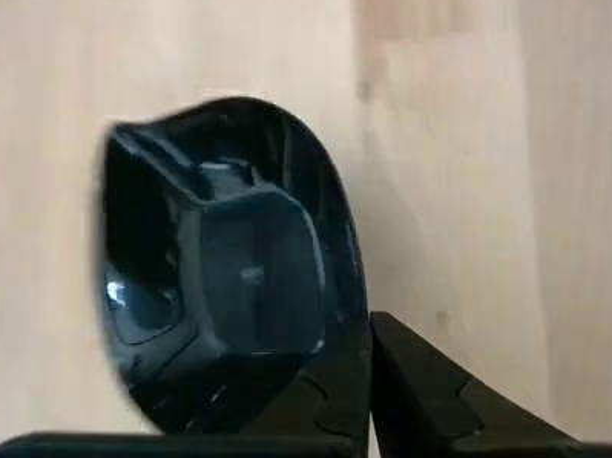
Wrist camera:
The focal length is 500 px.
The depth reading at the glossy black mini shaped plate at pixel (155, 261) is 0.108 m.
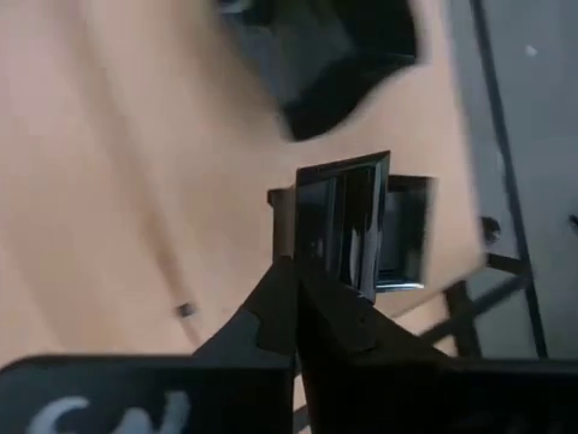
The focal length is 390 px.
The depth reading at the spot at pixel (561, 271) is 2.093 m.
